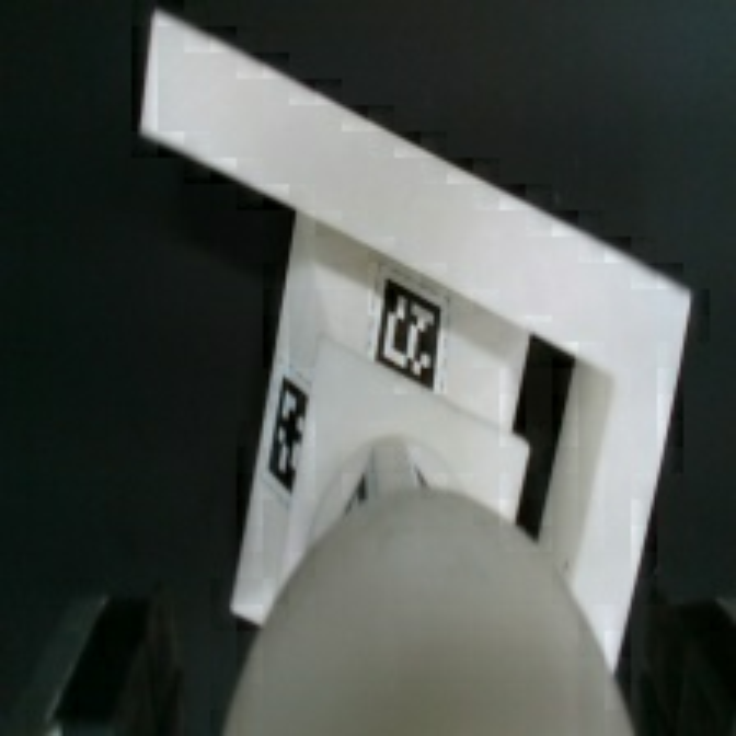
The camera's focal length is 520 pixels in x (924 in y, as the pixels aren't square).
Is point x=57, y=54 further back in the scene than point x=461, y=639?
Yep

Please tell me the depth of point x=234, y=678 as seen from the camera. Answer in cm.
I'd say 20.1 cm.

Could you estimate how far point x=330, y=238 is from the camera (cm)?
Its depth is about 17.5 cm.

